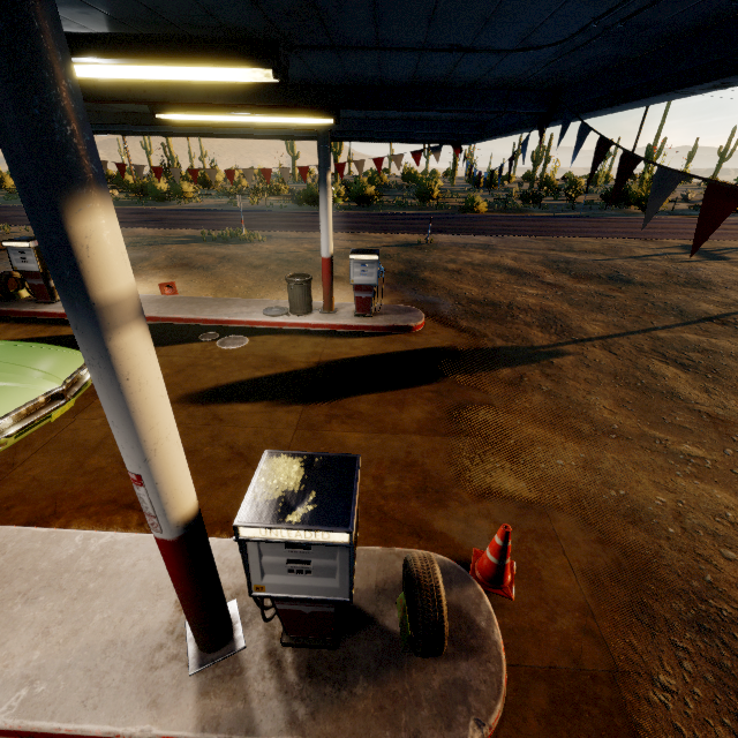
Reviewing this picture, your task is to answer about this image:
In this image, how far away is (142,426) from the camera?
5.90ft

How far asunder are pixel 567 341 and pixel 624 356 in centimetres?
113

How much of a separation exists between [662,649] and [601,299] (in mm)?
10074

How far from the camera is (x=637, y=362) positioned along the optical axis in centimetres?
767

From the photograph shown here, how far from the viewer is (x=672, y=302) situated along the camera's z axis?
10.6m

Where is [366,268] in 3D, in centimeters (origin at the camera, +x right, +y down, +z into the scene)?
(-7, -233, 854)

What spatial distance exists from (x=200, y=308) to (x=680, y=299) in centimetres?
1361

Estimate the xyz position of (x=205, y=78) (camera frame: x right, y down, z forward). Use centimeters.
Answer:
(-131, -232, 295)

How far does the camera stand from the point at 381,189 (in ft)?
137

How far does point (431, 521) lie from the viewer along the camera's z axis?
4199mm

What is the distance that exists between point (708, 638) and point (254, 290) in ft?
37.4

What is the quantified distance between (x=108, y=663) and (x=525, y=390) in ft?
21.4

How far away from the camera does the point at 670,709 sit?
281cm

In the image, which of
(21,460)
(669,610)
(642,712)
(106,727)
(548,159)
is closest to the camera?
(106,727)

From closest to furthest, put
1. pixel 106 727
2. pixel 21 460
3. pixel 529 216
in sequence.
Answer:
pixel 106 727 → pixel 21 460 → pixel 529 216

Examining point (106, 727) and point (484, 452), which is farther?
point (484, 452)

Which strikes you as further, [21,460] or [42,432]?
[42,432]

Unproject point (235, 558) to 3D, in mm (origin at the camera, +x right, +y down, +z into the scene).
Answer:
(-1278, 1820, 3541)

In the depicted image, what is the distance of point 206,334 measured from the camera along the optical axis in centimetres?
846

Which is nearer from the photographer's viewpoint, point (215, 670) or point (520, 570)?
point (215, 670)

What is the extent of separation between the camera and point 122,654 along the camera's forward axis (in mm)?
2838

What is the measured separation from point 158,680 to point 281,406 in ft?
12.4

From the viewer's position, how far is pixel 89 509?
429 centimetres
